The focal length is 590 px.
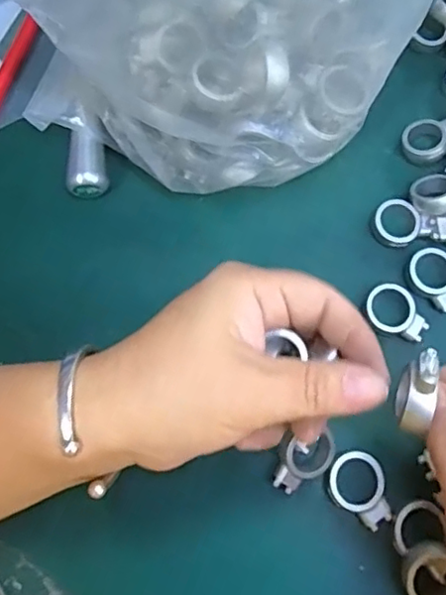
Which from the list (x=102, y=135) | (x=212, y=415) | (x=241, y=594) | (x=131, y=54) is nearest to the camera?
(x=212, y=415)

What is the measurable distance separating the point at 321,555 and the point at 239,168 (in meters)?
0.184

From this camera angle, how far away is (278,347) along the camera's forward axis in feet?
0.817

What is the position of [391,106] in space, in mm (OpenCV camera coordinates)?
(101, -114, 333)

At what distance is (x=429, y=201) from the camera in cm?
30.8

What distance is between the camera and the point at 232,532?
11.30 inches

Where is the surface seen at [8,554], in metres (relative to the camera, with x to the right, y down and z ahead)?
(-0.094, 0.112, 0.291)

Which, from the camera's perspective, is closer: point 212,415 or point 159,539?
point 212,415

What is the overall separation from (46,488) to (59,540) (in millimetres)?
54

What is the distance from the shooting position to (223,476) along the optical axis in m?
0.289

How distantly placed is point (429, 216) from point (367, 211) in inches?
1.36

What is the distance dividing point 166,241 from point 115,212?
0.033m

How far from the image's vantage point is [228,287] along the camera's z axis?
228 mm

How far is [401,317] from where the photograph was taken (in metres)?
0.302

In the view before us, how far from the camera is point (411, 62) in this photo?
1.135 ft

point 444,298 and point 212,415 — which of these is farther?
point 444,298

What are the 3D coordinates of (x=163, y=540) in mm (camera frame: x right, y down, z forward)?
(-26, 108, 289)

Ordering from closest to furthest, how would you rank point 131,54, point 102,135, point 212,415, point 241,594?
point 212,415 < point 131,54 < point 241,594 < point 102,135

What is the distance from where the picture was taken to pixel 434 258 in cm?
30.6

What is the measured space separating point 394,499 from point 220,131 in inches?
7.41

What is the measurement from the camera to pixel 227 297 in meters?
0.225

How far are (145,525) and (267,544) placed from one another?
56 mm

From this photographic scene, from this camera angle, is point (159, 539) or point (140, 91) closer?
point (140, 91)
